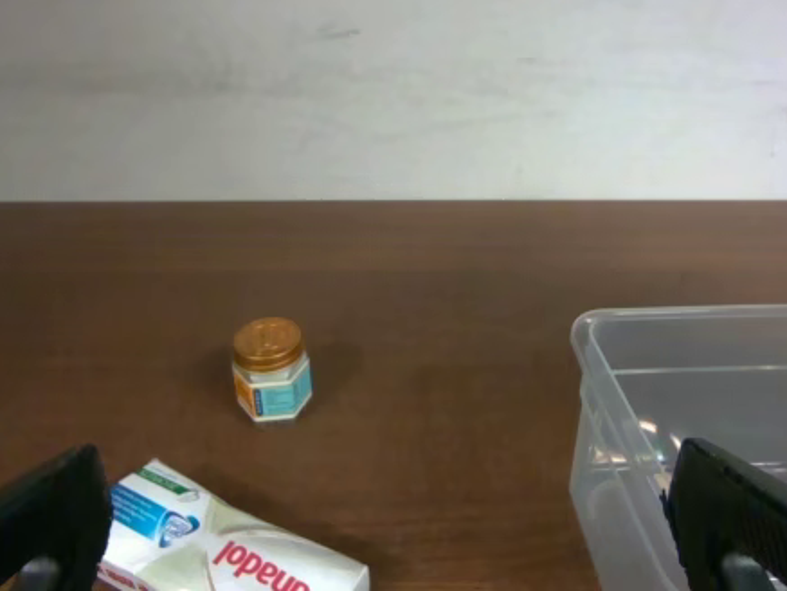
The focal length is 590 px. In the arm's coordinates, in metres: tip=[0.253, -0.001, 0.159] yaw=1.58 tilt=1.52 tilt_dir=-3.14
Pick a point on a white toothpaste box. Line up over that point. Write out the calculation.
White toothpaste box: at (189, 545)
Where the gripper would land: below the image
Error right in the image ≈ -0.082 m
Error up in the image ≈ 0.086 m
Image right, in the arm's axes = (cos(yaw), sin(yaw)) = (cos(1.58), sin(1.58)) = (-0.009, 1.000)
Image up, in the arm's axes = (-sin(yaw), cos(yaw)) = (-1.000, -0.009)
Move = error right × image right + error up × image up = -0.082 × (-0.009, 1.000) + 0.086 × (-1.000, -0.009) = (-0.085, -0.083) m
Target = tip + move = (0.253, -0.001) + (-0.085, -0.083) = (0.168, -0.084) m
Length of the move = √((-0.085)² + (-0.083)²) = 0.119 m
Lined up already (within 0.02 m)? 0.119 ≥ 0.02, so no
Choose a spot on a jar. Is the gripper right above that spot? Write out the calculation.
Jar: at (271, 359)
Where the gripper would land: below the image
Error right in the image ≈ -0.066 m
Error up in the image ≈ 0.192 m
Image right, in the arm's axes = (cos(yaw), sin(yaw)) = (cos(1.58), sin(1.58)) = (-0.009, 1.000)
Image up, in the arm's axes = (-sin(yaw), cos(yaw)) = (-1.000, -0.009)
Move = error right × image right + error up × image up = -0.066 × (-0.009, 1.000) + 0.192 × (-1.000, -0.009) = (-0.191, -0.068) m
Target = tip + move = (0.253, -0.001) + (-0.191, -0.068) = (0.062, -0.069) m
Length of the move = √((-0.191)² + (-0.068)²) = 0.203 m
Lined up (within 0.02 m)? 0.203 ≥ 0.02, so no
